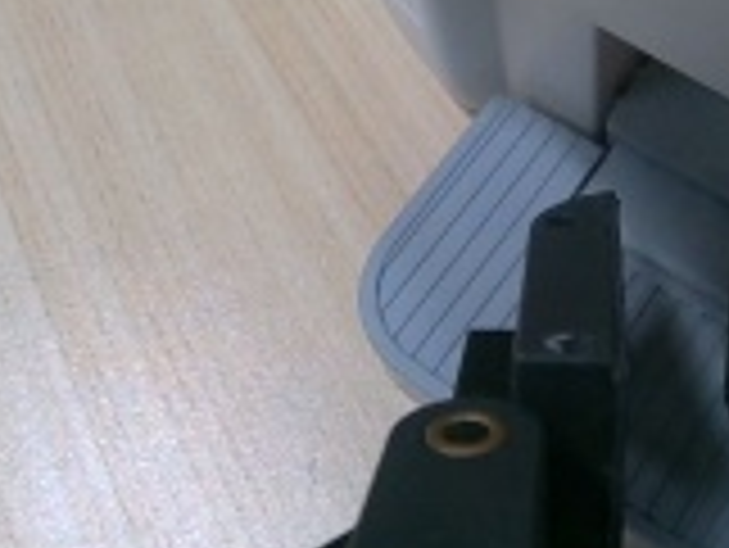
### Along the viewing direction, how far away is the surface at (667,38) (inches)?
3.1 inches.

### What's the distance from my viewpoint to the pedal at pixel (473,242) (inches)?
3.9 inches.

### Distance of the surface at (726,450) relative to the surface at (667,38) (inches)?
1.5 inches.

